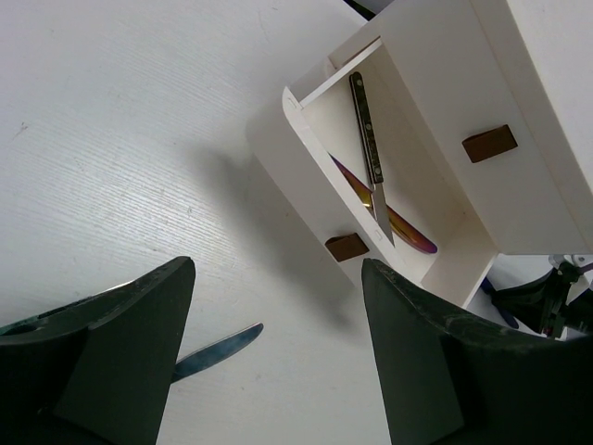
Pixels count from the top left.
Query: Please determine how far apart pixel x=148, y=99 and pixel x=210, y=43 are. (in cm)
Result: 10.0
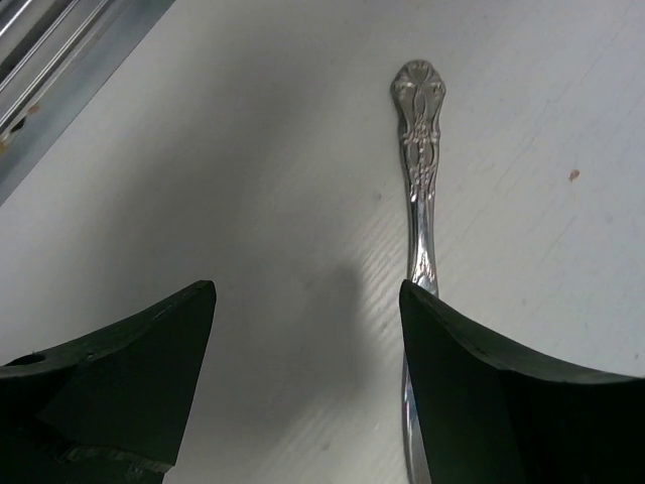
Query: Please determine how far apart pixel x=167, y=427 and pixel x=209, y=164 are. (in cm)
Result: 11.8
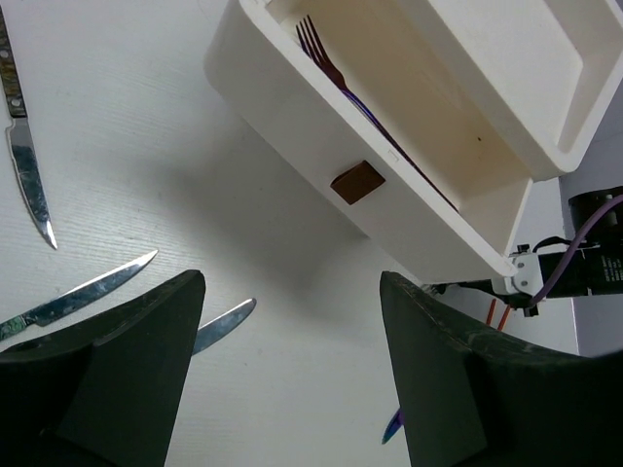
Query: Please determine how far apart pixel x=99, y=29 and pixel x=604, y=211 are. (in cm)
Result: 58.0
